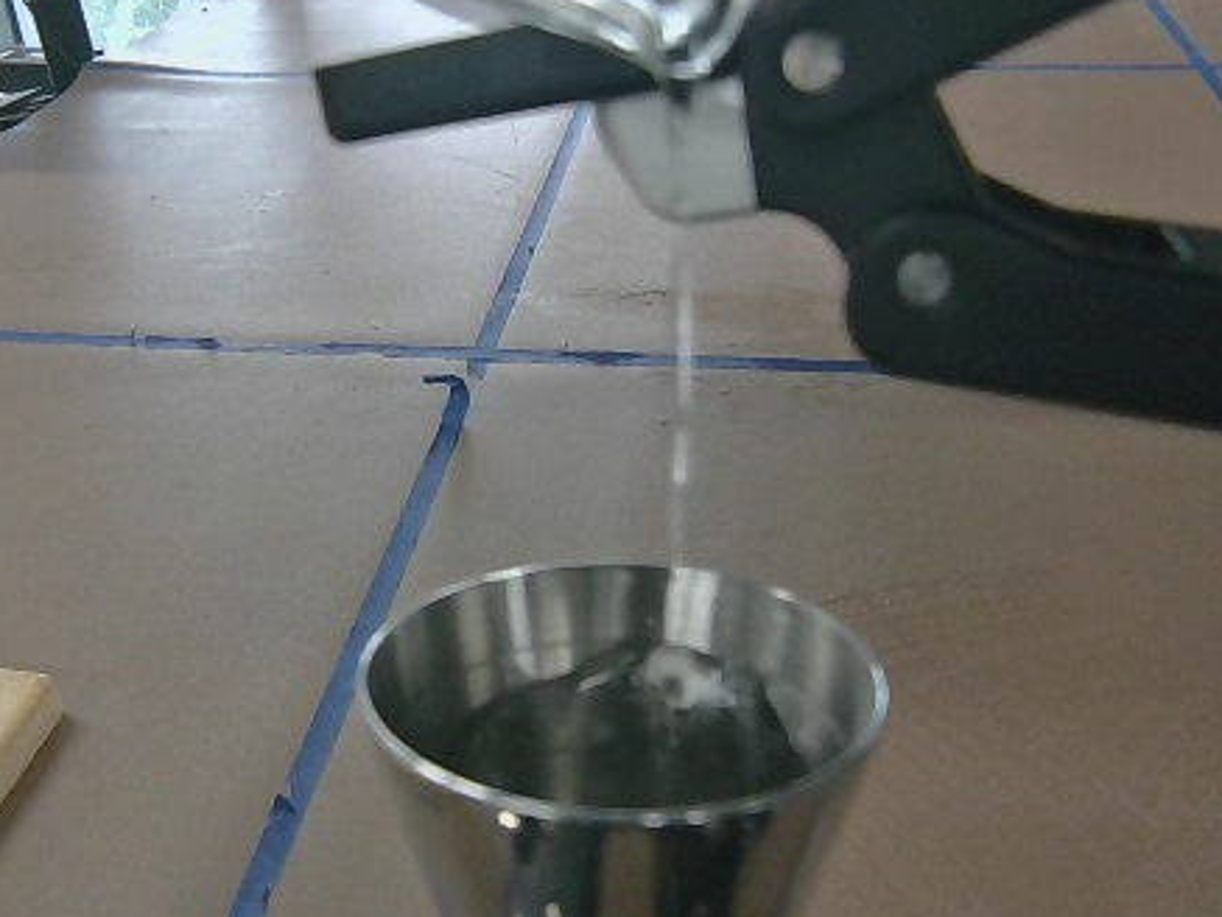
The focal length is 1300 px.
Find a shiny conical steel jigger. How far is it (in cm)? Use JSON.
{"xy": [624, 747], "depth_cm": 15.0}
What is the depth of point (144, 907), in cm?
35.8
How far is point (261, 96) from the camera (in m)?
0.940
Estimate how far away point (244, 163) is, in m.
0.829
